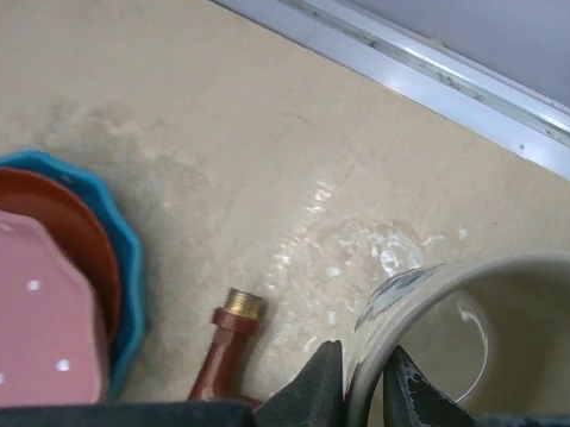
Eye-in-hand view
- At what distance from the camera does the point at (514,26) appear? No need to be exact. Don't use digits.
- two hundred ninety-one millimetres
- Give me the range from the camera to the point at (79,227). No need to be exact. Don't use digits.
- three hundred thirty-two millimetres
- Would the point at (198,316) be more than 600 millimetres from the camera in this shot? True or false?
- false
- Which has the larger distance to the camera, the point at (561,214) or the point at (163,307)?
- the point at (163,307)
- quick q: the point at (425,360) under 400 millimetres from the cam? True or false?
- true
